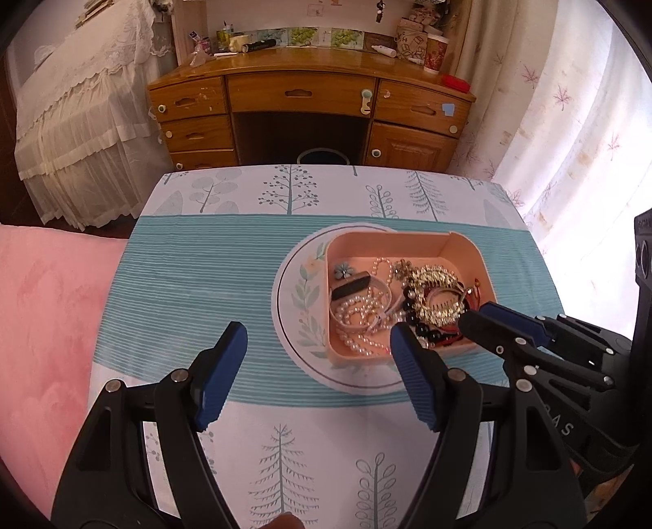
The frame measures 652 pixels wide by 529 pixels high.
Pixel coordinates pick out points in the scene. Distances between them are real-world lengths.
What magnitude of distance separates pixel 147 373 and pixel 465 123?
1042mm

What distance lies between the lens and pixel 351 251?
27.8 centimetres

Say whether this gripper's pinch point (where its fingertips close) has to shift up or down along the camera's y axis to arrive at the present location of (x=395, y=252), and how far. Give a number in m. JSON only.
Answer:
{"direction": "up", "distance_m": 0.038}

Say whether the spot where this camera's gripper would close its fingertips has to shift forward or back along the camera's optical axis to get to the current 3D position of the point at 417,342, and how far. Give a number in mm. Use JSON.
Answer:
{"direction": "back", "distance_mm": 37}

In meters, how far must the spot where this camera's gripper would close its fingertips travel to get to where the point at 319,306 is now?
0.126

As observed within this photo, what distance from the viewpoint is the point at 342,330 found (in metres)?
0.229

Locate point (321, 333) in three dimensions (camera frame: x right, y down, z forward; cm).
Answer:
(0.2, 7.7, 23.9)

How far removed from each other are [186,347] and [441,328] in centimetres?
26.2

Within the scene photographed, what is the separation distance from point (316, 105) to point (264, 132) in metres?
0.345

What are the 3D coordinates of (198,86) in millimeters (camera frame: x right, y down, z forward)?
(-420, -587, 650)

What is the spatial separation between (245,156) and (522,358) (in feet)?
3.553

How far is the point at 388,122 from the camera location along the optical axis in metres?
0.751

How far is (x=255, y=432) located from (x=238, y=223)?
24.9 cm

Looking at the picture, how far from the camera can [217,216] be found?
323 millimetres

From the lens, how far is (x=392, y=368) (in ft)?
0.718

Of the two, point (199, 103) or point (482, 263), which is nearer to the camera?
point (482, 263)

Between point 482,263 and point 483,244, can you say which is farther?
point 483,244

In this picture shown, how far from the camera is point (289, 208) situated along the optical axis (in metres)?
0.334

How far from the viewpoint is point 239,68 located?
24.15 inches

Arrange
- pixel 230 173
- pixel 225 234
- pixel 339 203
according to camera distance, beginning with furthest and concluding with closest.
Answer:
pixel 230 173
pixel 339 203
pixel 225 234

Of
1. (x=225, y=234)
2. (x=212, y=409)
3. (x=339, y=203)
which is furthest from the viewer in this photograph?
(x=339, y=203)

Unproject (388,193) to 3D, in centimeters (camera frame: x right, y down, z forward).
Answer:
(10.4, -9.4, 36.1)

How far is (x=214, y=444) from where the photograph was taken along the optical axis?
0.167 metres

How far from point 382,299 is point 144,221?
35.5 cm

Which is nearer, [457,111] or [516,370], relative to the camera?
[516,370]

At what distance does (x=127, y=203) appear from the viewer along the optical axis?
1025mm

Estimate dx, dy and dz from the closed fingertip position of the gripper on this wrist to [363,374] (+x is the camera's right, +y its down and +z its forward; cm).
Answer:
(4.2, 7.9, 8.5)
